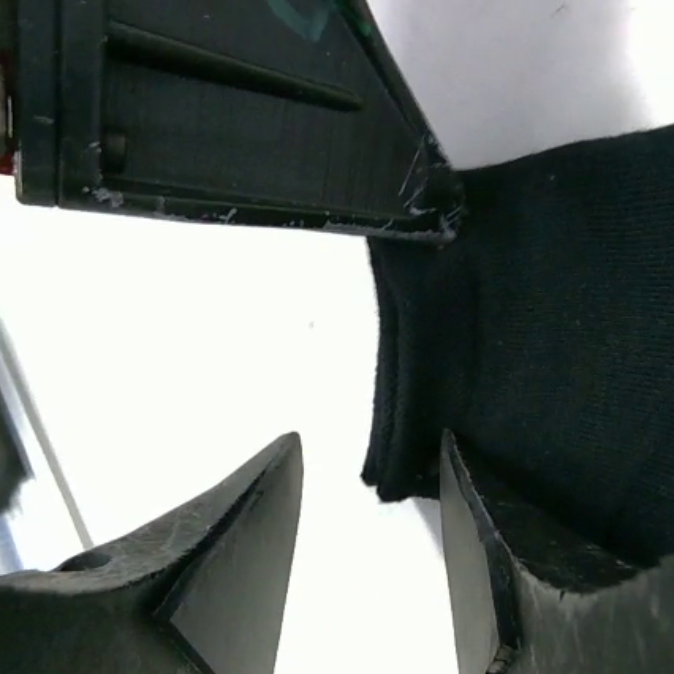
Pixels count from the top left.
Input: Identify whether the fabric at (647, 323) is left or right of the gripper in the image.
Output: That's right.
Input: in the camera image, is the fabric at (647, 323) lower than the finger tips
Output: No.
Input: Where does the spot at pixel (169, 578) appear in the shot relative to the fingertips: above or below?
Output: The spot at pixel (169, 578) appears below the fingertips in the shot.
